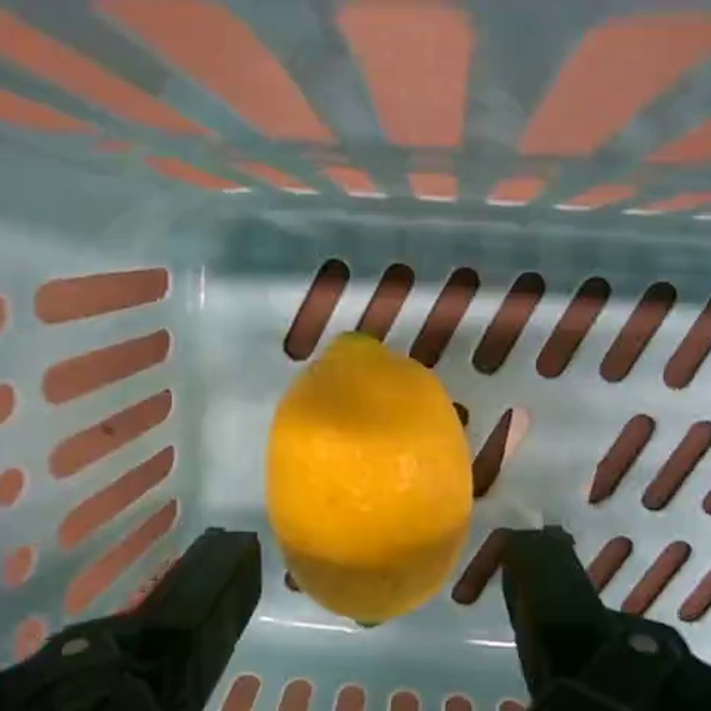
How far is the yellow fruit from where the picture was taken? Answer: 5.7 inches
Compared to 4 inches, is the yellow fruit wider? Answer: No
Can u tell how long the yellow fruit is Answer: 3.2 inches
